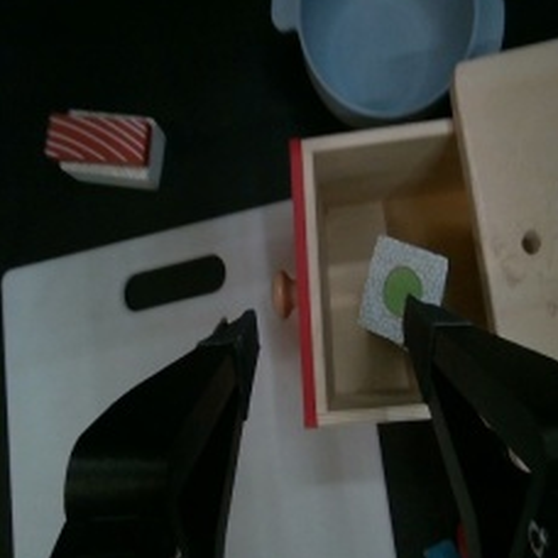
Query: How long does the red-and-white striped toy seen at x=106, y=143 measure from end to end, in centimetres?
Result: That's around 9.4 centimetres.
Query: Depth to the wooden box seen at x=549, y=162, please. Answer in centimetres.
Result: Estimated at 19.1 centimetres.
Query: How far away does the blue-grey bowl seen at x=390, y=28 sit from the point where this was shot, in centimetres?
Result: Close to 32.9 centimetres.
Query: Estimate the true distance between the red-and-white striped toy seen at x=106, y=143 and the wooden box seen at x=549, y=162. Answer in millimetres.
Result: About 312 millimetres apart.
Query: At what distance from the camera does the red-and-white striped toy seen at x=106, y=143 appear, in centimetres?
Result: It's 30.8 centimetres away.
